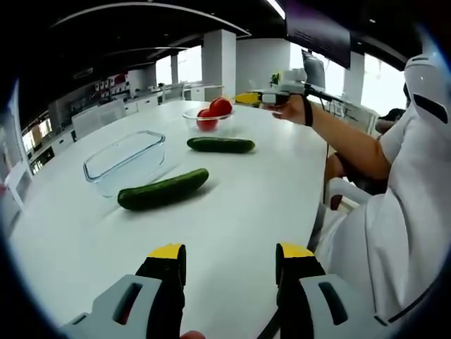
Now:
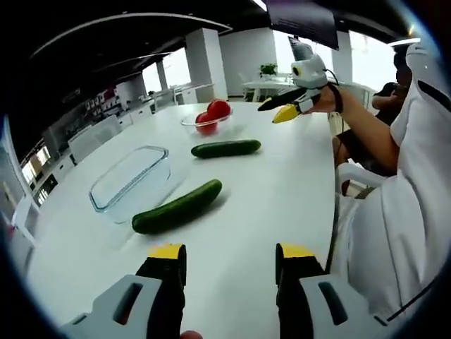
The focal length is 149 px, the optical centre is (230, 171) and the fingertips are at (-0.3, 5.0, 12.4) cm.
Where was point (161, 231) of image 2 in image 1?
[145, 208]
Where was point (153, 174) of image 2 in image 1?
[147, 155]
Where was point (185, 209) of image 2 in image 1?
[170, 191]
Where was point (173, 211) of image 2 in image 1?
[158, 191]
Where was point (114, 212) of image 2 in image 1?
[104, 185]
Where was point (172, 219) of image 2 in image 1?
[157, 199]
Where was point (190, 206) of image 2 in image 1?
[176, 189]
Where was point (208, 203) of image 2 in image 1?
[194, 189]
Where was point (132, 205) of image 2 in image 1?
[122, 181]
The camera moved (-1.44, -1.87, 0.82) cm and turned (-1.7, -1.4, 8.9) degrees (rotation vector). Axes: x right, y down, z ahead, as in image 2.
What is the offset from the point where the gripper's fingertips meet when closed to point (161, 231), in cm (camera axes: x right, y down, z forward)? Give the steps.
Same point in image 1: (145, 208)
Lens distortion: large, but it mostly cancels out here
Without the rotation = (145, 208) rotated by (1.7, 1.4, -8.9) degrees = (157, 215)
Shift in y = 215 - 231 = -16 px
Pixels from centre = 215 - 171 = 44 px
Depth = (focal length * move down - pixels from centre * move ahead) / shift = (149 * (-1.87) - 44 * 0.82) / (-16) = (-278.63 - 36.08) / (-16) = -314.71 / (-16) = 19.7 cm
Right of the camera ≈ -10.5 cm
Down from the camera ≈ 9.1 cm
Offset = (right, down, depth) - fingertips = (-10.5, 9.1, 19.7) - (-0.3, 5.0, 12.4) = (-10.2, 4.1, 7.3) cm
Would the fingertips close on that exact spot? no
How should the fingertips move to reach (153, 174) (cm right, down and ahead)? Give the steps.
Same point in image 1: (147, 155)
Lens distortion: large, but it mostly cancels out here
Without the rotation = (147, 155) rotated by (1.7, 1.4, -8.9) degrees = (150, 163)
Shift in y = 163 - 174 = -11 px
Pixels from centre = 163 - 171 = -8 px
Depth = (focal length * move down - pixels from centre * move ahead) / shift = (149 * (-1.87) - (-8) * 0.82) / (-11) = (-278.63 - (-6.56)) / (-11) = -272.07 / (-11) = 24.7 cm
Right of the camera ≈ -13.9 cm
Down from the camera ≈ 0.5 cm
Offset = (right, down, depth) - fingertips = (-13.9, 0.5, 24.7) - (-0.3, 5.0, 12.4) = (-13.6, -4.5, 12.3) cm
Would the fingertips close on that exact spot? no
